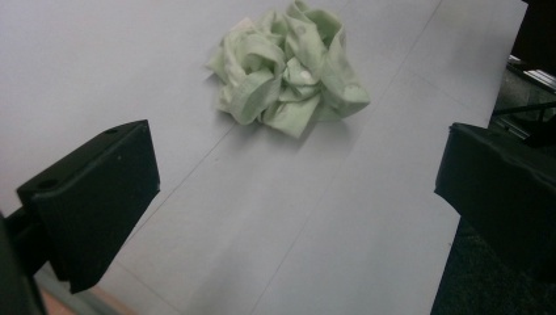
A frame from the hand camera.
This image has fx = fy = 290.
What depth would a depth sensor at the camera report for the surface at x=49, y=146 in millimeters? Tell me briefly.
201 mm or so.
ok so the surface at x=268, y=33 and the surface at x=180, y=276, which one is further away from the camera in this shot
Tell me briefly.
The surface at x=268, y=33 lies farther out.
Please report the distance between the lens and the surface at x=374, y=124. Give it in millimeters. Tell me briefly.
266 mm from the camera.
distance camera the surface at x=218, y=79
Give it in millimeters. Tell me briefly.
Approximately 255 mm.
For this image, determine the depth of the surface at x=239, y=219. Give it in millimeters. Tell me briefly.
I'd estimate 204 mm.
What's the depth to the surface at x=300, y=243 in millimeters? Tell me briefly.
I'd say 206 mm.
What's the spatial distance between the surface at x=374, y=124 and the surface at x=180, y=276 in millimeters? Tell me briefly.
approx 205 mm
